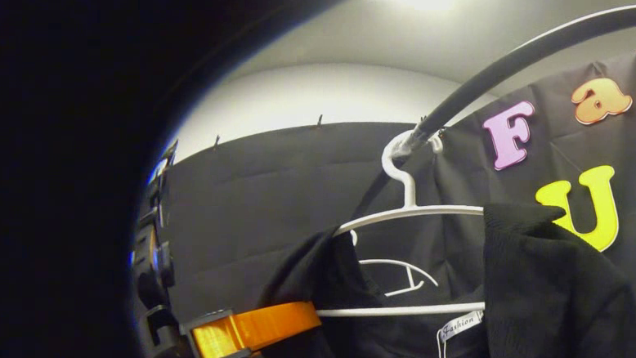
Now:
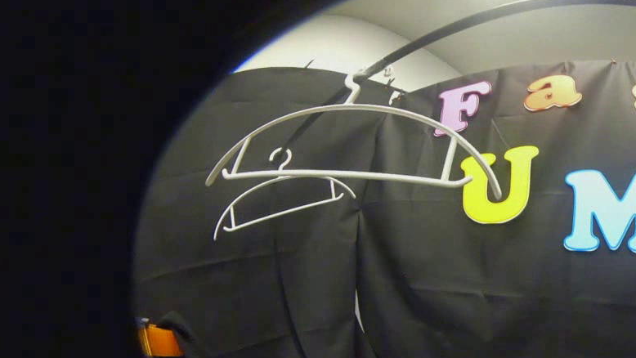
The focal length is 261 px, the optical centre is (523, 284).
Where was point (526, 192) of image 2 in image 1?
[614, 216]
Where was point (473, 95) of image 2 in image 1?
[519, 118]
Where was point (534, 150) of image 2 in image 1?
[609, 169]
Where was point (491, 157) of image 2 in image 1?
[565, 184]
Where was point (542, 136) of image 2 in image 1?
[610, 151]
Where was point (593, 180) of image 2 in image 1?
out of view
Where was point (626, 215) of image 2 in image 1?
out of view
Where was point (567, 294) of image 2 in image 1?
out of view
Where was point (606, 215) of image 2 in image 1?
out of view
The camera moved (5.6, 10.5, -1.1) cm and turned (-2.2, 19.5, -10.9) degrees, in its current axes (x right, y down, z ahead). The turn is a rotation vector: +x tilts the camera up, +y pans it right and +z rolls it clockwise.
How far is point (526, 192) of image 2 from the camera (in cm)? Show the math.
Match in image 1: (614, 216)
Lens distortion: too large to triangulate
Estimated depth ~ 79.3 cm
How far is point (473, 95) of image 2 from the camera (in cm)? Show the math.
Match in image 1: (519, 118)
Lens distortion: too large to triangulate
Estimated depth ~ 82.8 cm
